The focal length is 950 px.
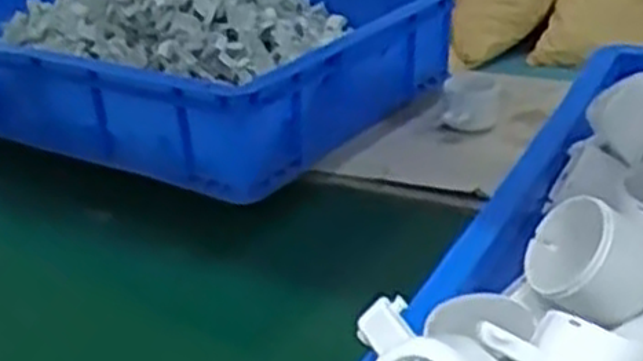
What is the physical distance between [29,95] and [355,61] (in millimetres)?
344

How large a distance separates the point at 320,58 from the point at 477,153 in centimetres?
21.3

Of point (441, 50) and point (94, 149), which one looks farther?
point (441, 50)

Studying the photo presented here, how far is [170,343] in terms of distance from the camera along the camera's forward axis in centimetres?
103.8

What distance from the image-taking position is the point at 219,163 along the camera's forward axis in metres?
0.881

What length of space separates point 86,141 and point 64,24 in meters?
0.197

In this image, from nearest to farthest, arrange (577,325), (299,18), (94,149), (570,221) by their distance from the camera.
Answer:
(577,325) < (570,221) < (94,149) < (299,18)

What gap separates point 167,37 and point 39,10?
202 millimetres

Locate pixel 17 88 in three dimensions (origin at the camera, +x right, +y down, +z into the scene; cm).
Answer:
(-32.1, -9.7, 98.7)

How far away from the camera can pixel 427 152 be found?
3.264ft

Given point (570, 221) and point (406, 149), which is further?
point (406, 149)

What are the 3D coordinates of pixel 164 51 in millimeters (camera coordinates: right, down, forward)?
(-168, -138, 1015)

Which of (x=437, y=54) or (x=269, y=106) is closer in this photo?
(x=269, y=106)

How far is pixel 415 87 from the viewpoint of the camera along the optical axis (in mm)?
1091

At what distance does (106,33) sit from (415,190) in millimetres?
383

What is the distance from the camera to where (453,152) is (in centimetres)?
100.4

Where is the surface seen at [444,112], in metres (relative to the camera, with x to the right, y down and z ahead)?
(0.130, -0.073, 1.024)

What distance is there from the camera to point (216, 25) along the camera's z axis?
40.81 inches

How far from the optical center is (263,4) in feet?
3.561

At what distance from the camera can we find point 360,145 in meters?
0.987

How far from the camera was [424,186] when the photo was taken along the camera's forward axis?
95.3 centimetres

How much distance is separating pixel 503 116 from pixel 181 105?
362mm

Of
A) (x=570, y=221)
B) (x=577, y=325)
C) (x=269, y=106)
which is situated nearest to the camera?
(x=577, y=325)
